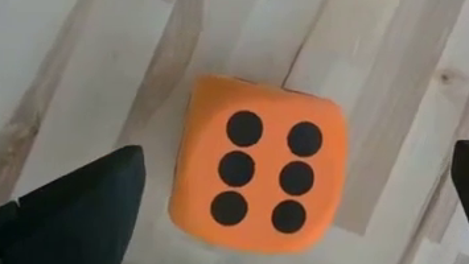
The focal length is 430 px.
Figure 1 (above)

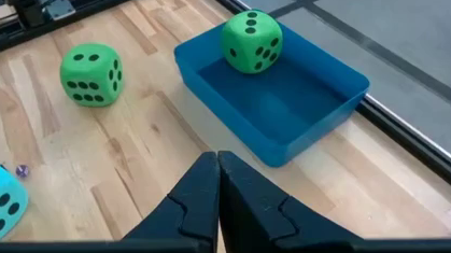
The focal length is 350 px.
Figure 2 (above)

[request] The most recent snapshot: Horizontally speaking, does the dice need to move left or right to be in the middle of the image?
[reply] right
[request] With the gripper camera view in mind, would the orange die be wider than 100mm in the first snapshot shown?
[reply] no
